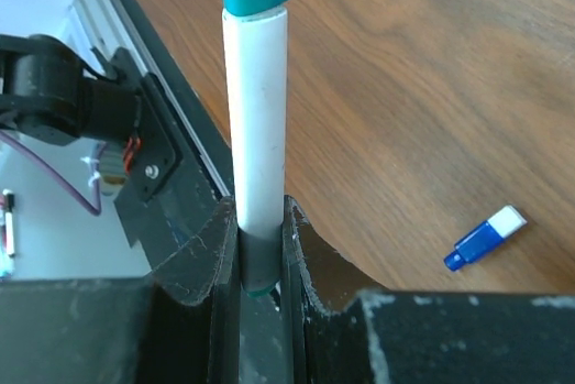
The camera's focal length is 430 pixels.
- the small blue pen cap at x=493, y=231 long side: 0.05m
